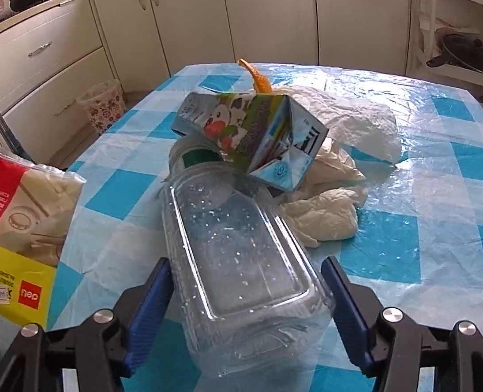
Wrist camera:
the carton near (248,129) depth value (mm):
131
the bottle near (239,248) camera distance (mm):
108
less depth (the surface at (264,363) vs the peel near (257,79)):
surface at (264,363)
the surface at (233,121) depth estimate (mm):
140
